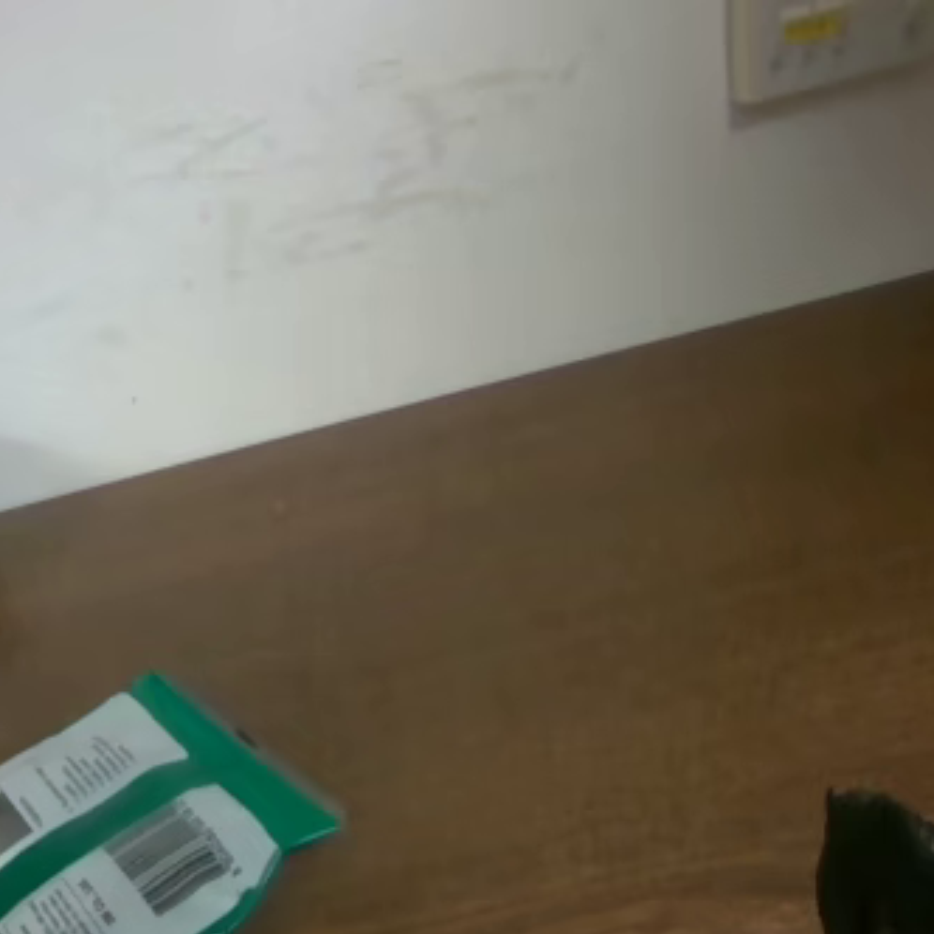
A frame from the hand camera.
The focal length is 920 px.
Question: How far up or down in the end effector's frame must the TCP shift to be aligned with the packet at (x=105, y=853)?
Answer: 0.167 m down

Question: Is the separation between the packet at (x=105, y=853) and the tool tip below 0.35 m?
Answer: yes

